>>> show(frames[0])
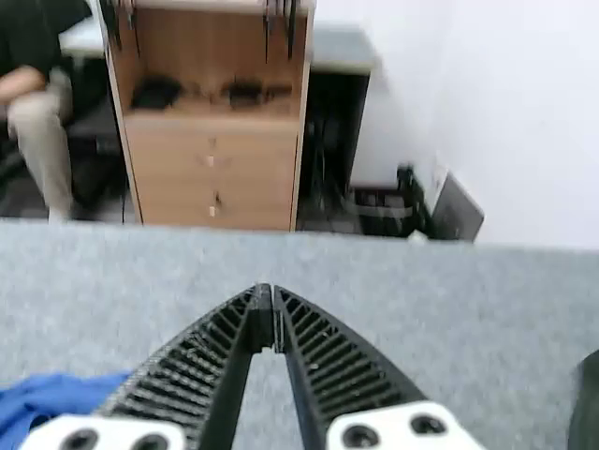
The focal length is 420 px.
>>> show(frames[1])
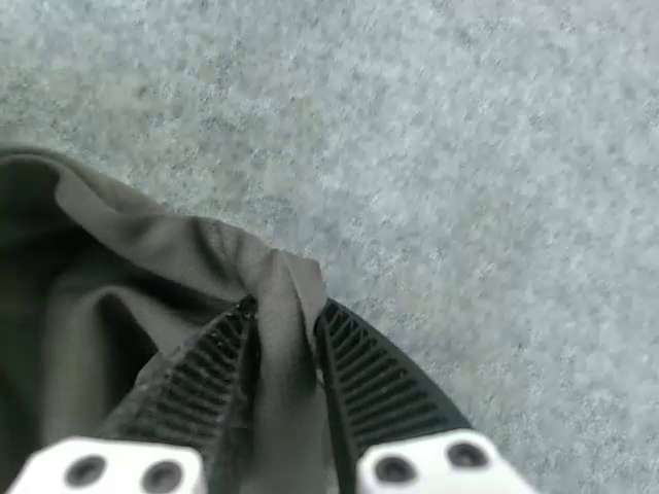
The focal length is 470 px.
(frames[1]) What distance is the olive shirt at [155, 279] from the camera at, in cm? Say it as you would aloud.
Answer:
Sixteen centimetres.
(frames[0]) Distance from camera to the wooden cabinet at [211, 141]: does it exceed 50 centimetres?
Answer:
Yes.
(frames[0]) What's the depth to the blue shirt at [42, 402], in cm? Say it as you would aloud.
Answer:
Forty-three centimetres.
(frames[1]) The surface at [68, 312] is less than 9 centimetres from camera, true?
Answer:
No.
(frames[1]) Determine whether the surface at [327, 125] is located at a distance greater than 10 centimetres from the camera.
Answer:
Yes.
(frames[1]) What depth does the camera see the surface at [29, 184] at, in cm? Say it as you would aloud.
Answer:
Fifteen centimetres.
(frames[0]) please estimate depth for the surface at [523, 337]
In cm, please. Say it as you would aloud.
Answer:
Fifty-one centimetres.
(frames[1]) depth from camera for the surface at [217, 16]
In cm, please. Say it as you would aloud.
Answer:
Nineteen centimetres.
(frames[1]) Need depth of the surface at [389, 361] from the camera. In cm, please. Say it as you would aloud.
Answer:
Eleven centimetres.
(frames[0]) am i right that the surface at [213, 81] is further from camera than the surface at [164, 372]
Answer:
Yes.
